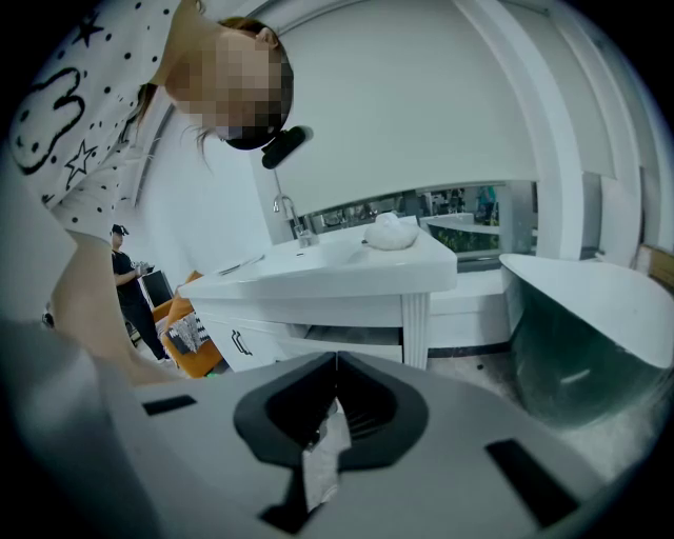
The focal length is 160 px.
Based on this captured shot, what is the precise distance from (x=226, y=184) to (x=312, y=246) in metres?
0.79

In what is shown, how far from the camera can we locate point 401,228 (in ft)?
1.24

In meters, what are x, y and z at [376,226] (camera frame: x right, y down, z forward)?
(0.111, -0.130, 0.453)

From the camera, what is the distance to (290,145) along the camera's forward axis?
0.17 m

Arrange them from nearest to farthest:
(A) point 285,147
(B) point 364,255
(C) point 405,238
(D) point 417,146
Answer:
(A) point 285,147
(C) point 405,238
(B) point 364,255
(D) point 417,146

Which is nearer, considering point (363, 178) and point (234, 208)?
point (363, 178)

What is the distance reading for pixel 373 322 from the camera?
304 mm

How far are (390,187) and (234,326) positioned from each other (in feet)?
3.11

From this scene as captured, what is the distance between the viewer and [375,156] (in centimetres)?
71.0

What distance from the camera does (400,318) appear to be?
0.28m

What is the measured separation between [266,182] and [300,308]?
906mm

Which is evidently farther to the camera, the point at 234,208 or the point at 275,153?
the point at 234,208

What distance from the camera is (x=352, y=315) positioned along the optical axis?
1.025ft

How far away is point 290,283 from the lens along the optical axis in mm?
286

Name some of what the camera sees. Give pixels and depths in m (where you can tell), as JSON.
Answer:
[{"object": "dark green tub", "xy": [590, 338]}, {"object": "white sink cabinet", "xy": [347, 267], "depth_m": 0.241}]

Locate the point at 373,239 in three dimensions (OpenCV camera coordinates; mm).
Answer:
(97, -88, 436)

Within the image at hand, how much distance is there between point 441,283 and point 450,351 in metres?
0.91

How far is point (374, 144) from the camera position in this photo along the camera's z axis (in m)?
0.69
